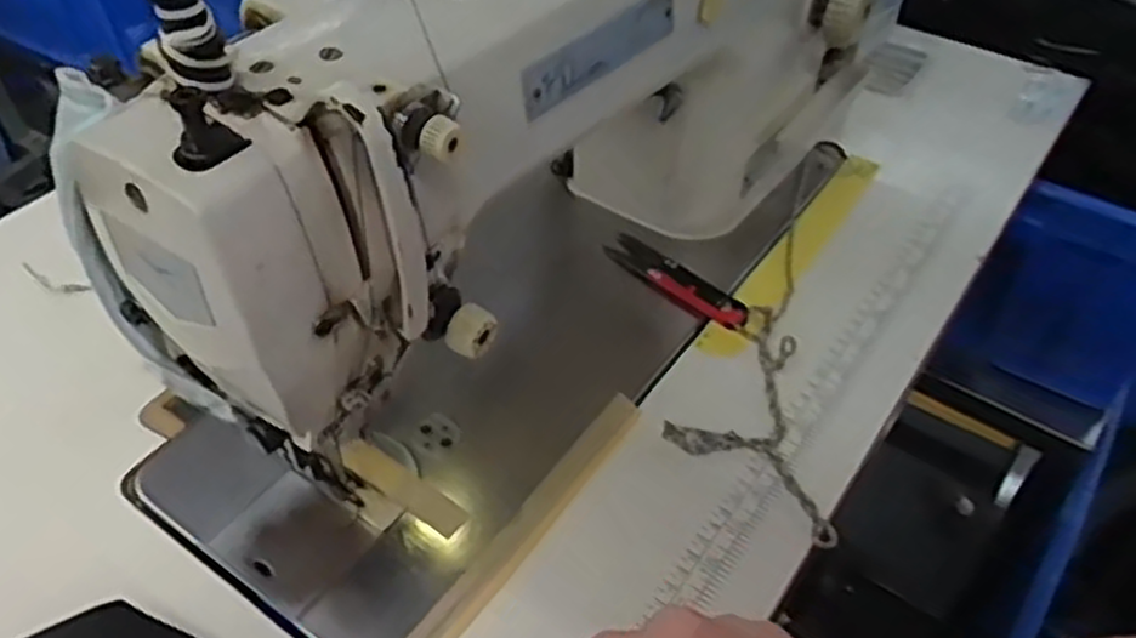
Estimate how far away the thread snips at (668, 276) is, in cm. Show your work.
Edge pixels: (605, 246), (739, 329)
True span ≈ 9.7 cm
Span in pixels = √((739 − 605)² + (329 − 246)²) = 158 px
Focal length ≈ 900 px
Distance = focal length × true span / span in pixels = 900 × 9.7 / 158 = 55.3 cm
